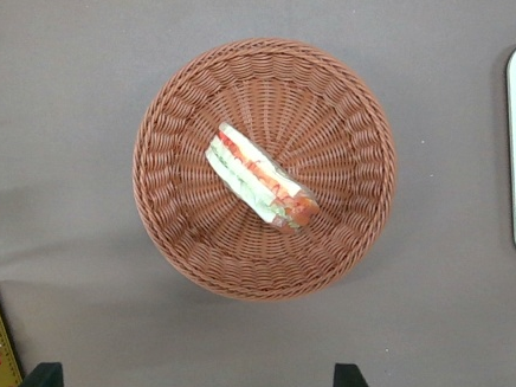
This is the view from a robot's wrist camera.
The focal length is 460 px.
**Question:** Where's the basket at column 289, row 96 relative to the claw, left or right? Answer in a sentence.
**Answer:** To center on the basket at column 289, row 96, the arm must translate right.

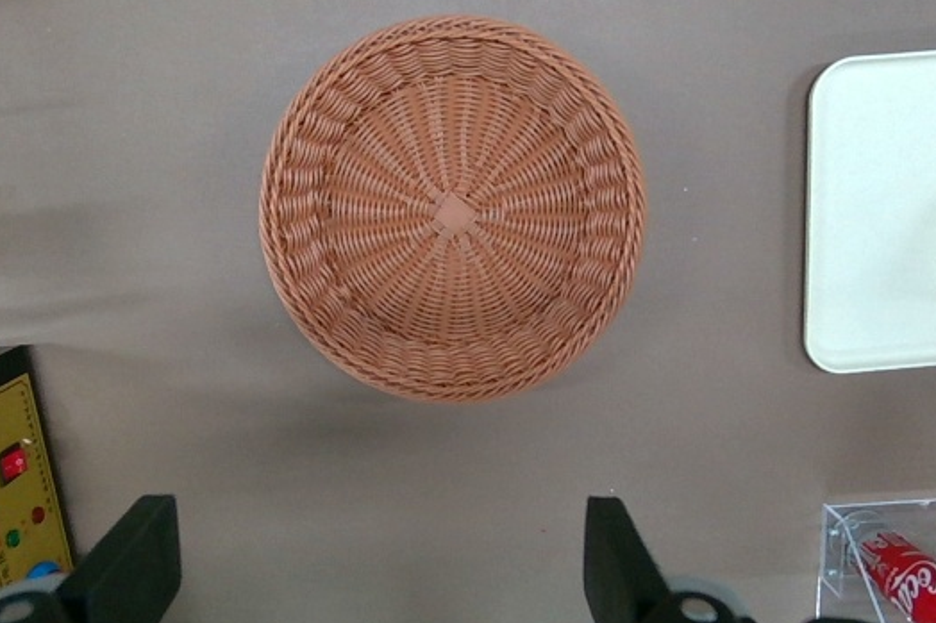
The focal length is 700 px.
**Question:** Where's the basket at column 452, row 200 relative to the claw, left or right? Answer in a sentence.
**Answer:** To center on the basket at column 452, row 200, the arm must translate right.

